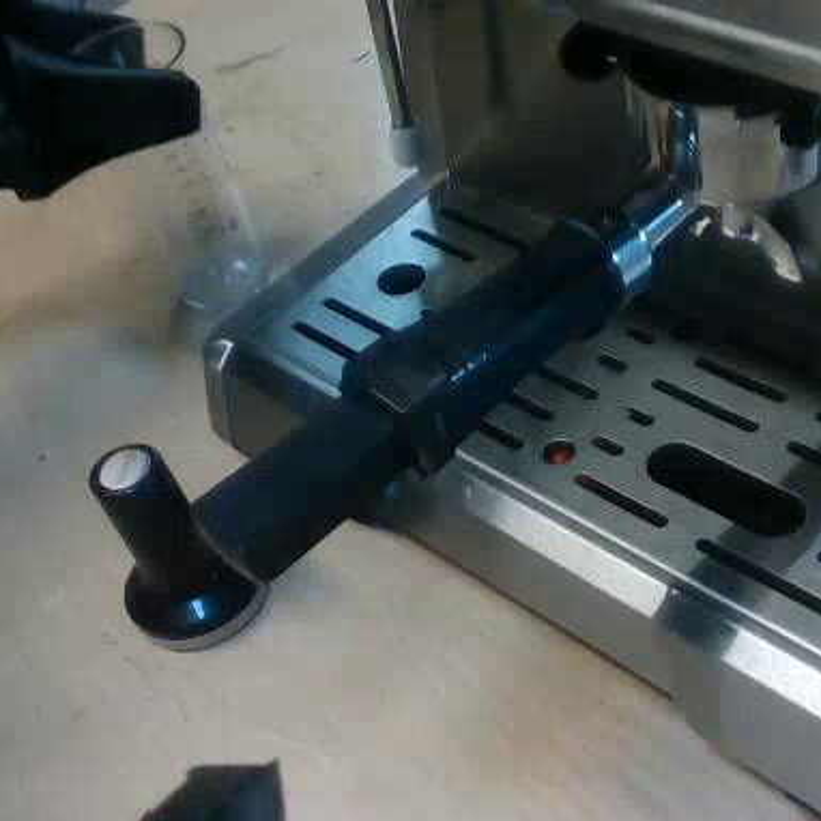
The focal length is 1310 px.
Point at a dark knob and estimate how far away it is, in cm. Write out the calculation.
Location: (183, 592)
Edge pixels: (92, 471), (225, 637)
Size in pixels = √((225 - 92)² + (637 - 471)²) = 213 px
Real size ≈ 7.4 cm
Distance from the camera = focal length × real size / size in pixels = 1310 × 7.4 / 213 = 45.5 cm
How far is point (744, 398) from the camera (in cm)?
42.8
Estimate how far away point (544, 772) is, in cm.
41.6
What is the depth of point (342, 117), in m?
0.678
